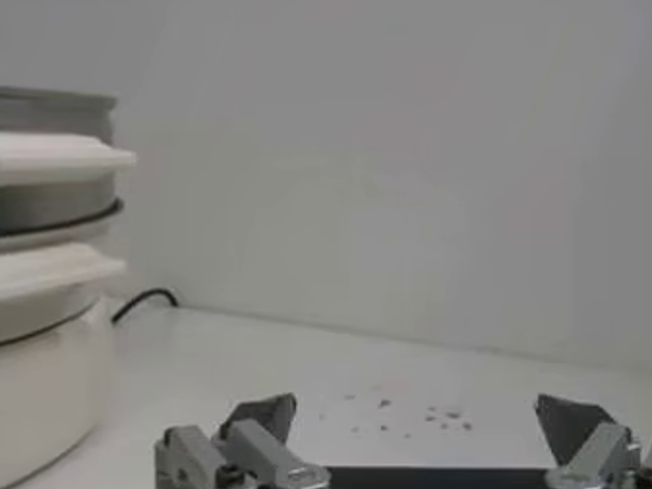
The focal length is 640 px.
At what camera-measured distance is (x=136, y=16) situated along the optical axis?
69.3 centimetres

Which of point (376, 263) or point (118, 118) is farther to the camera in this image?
point (118, 118)

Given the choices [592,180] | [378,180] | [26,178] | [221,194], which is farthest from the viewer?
[221,194]

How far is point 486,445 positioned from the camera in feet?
1.43

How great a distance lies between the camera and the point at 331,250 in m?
0.66

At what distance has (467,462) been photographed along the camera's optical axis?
1.354 feet

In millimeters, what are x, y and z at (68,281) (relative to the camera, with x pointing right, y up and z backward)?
(-129, -19, -335)

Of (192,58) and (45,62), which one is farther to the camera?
(45,62)

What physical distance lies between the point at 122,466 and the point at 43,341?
9.5 centimetres

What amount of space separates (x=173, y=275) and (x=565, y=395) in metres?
0.44

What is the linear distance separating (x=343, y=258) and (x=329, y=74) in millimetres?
185

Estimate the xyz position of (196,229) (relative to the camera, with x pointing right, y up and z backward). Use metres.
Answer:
(-0.140, 0.017, -0.711)

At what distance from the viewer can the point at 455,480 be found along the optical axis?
0.16m

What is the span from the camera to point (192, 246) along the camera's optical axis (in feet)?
2.35

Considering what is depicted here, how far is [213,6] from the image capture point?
662 millimetres

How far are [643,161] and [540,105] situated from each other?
10.5 cm

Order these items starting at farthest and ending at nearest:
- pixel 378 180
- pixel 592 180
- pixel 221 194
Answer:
pixel 221 194, pixel 378 180, pixel 592 180

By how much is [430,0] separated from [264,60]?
6.98 inches

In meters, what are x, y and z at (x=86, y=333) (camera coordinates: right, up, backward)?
(-0.148, -0.056, -0.409)

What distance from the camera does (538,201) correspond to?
1.916ft

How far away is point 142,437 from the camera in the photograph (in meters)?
0.44

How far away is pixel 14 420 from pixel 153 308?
0.36 metres

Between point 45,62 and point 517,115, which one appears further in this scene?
point 45,62
